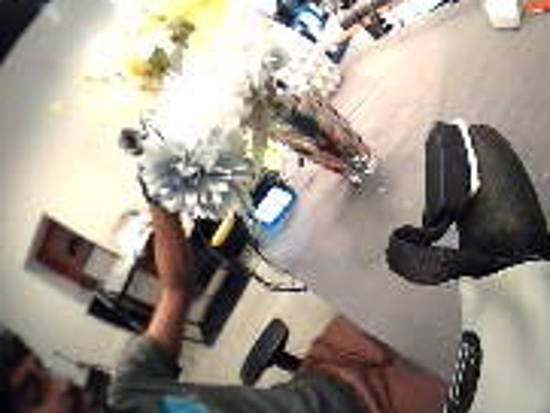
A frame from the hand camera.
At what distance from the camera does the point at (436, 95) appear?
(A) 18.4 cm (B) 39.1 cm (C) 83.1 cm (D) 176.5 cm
(B)
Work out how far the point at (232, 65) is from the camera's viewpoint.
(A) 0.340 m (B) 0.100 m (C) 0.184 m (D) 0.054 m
(C)
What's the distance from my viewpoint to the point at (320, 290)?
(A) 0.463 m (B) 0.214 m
(A)
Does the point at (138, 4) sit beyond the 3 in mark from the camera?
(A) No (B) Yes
(B)
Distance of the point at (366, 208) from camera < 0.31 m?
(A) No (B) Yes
(A)
